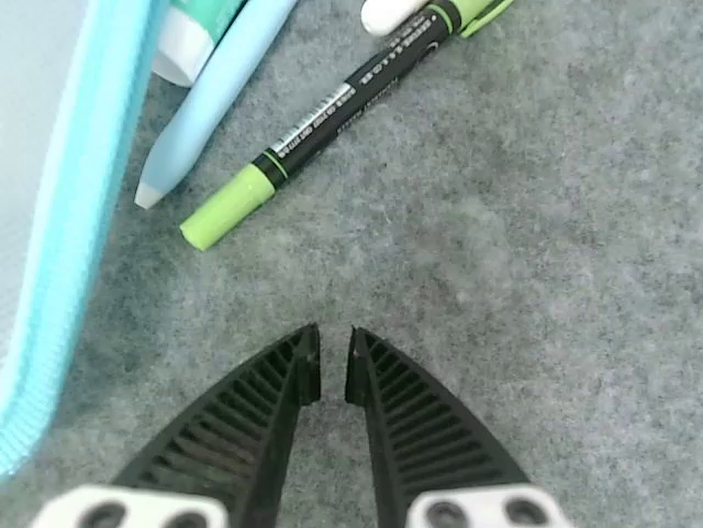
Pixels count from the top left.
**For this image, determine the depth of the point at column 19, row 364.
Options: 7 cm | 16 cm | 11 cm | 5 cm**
11 cm

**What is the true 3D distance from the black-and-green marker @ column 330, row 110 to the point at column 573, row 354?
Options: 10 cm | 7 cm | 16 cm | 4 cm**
10 cm

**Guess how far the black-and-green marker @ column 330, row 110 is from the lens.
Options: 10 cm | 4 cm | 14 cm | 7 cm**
14 cm

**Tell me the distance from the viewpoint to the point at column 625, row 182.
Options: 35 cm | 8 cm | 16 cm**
16 cm

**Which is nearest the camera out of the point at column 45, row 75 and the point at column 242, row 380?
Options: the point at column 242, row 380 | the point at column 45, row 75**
the point at column 242, row 380

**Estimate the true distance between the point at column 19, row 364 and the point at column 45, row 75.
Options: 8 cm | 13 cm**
8 cm

